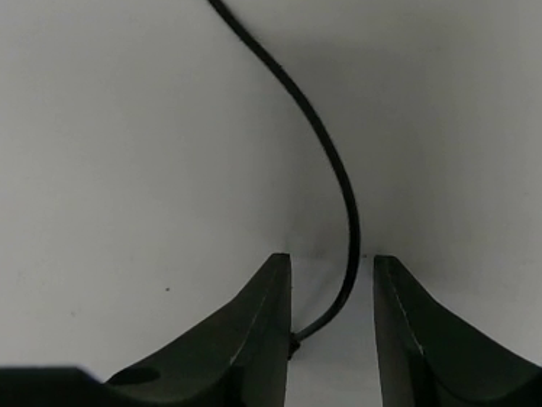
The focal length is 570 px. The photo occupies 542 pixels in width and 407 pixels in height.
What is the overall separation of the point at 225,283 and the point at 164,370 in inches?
3.72

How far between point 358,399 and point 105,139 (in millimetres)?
107

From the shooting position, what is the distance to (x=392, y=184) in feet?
0.449

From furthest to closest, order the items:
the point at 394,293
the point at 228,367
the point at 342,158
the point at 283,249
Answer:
the point at 283,249, the point at 342,158, the point at 394,293, the point at 228,367

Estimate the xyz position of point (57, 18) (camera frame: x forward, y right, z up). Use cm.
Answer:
(15.1, -5.4, 4.7)

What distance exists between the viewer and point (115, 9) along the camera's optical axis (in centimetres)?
14.3

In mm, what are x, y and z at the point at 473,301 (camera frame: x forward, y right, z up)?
(144, 52, -26)

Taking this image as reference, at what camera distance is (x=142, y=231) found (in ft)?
0.574

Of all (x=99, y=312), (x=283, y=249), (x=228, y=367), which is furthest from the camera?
(x=99, y=312)

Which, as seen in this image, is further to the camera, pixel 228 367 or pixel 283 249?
pixel 283 249

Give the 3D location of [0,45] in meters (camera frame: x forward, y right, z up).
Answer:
(0.162, -0.073, 0.043)

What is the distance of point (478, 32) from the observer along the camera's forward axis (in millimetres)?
113

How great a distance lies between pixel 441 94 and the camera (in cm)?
12.2

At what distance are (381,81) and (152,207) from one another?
78 mm

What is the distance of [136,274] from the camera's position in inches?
7.29

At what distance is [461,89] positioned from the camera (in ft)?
0.392

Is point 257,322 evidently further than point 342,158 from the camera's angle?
No

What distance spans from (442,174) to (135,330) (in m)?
0.119

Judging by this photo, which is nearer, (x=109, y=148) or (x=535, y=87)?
(x=535, y=87)

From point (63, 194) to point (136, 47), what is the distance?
0.058 m

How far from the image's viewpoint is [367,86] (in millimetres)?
127

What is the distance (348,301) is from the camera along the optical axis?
6.25 inches
